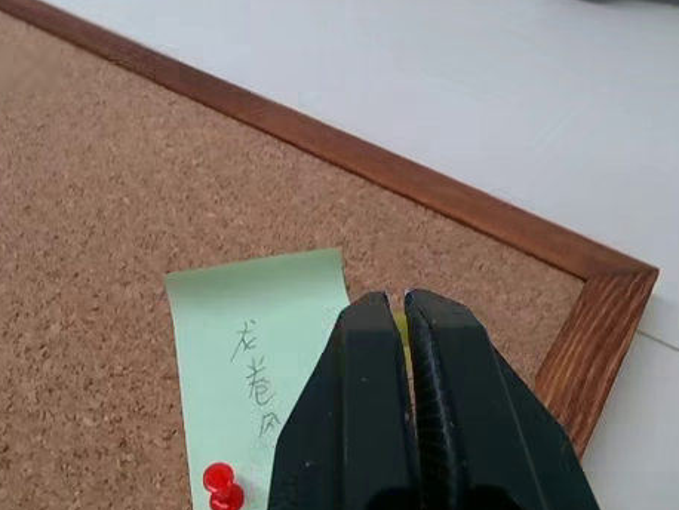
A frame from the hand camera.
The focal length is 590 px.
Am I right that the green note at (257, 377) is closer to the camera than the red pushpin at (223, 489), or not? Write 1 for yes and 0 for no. 0
